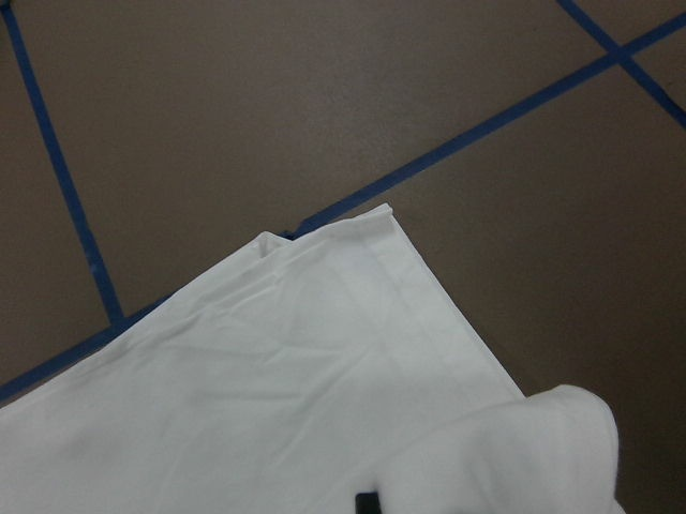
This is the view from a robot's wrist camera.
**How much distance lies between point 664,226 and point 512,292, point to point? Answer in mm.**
103mm

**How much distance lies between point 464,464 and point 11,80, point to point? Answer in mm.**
463mm

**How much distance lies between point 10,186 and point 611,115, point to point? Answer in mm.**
443mm

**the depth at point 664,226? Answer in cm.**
30.4cm

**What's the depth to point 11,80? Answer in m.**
0.422m

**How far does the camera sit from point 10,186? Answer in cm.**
38.0cm

